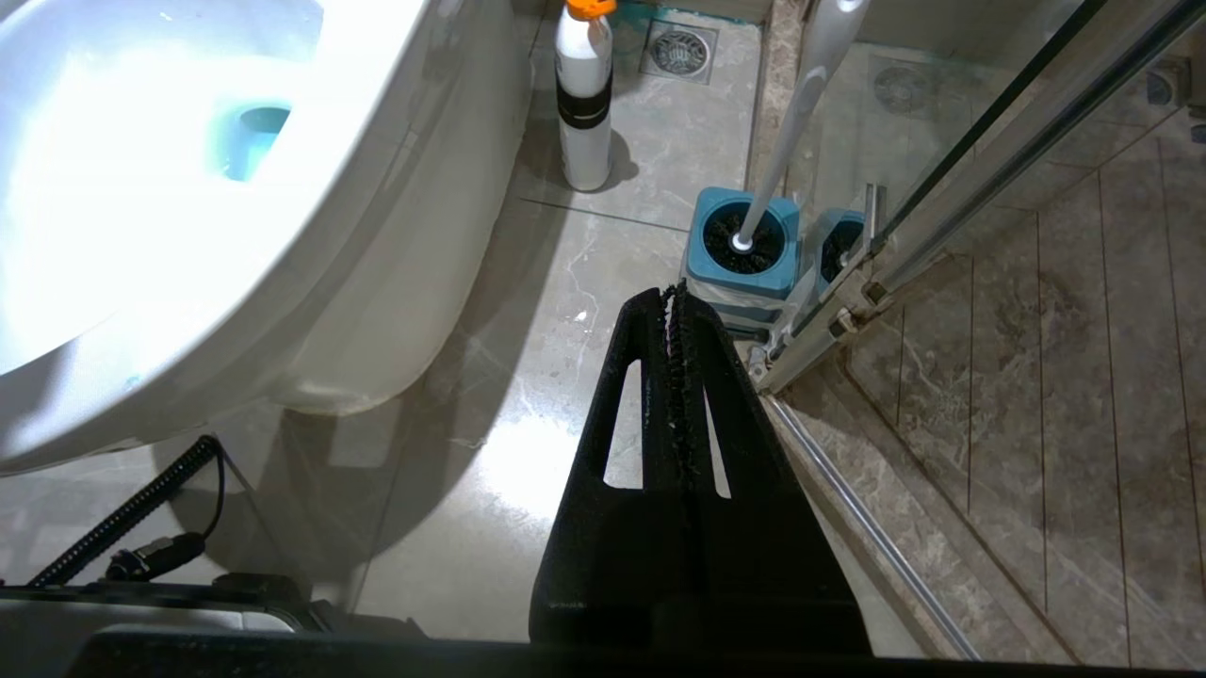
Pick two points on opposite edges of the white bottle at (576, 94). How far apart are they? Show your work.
Physical size ≈ 5.6 cm
Opposite edges: (557, 94), (611, 95)
Apparent size = sqrt((611 - 557)^2 + (95 - 94)^2) = 54 px
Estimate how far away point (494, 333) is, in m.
0.73
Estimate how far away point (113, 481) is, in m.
0.68
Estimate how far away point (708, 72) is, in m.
0.86
